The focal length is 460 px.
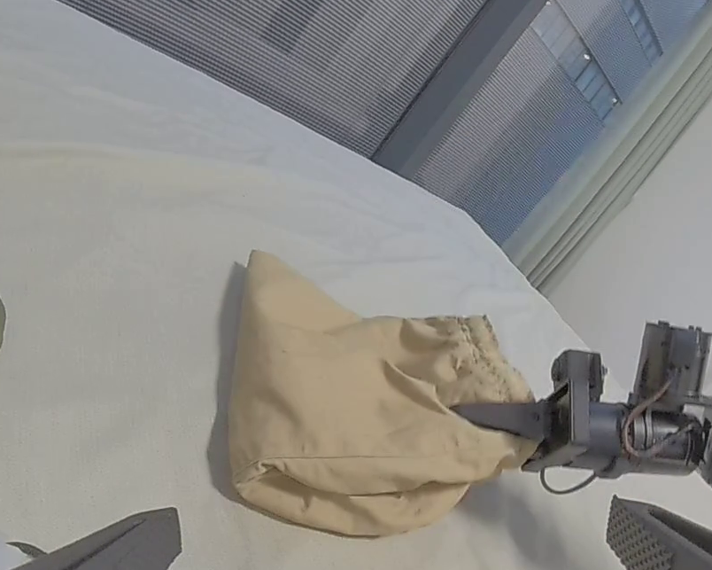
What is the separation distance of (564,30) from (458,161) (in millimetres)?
628

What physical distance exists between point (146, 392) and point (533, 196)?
6.353ft

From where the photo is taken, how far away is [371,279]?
623 millimetres

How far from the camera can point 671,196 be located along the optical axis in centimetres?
184.9

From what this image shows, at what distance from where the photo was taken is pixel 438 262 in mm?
896

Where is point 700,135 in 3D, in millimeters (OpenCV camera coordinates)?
(1615, -712, 1765)

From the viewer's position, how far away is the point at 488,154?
165.0cm

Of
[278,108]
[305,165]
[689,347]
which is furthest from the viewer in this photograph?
[278,108]

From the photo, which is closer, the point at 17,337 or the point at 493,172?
the point at 17,337

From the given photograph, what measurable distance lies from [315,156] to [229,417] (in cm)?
79.0

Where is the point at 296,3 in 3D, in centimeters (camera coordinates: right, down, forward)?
(-17.0, -76.5, 113.5)

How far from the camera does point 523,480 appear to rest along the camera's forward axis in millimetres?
441

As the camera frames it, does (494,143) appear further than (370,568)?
Yes

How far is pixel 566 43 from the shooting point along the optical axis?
147.0 centimetres

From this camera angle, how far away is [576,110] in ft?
5.584

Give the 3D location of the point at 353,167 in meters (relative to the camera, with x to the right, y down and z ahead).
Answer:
(-0.007, -0.298, 1.143)

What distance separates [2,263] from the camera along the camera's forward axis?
26.4 centimetres

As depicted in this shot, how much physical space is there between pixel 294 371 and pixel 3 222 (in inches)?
9.47

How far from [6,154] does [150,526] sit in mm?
398

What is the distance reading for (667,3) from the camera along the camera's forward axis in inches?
60.09

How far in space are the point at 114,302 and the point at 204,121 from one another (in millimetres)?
495

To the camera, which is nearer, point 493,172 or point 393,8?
point 393,8

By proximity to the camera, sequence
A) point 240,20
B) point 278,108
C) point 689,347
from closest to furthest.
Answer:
point 689,347, point 240,20, point 278,108
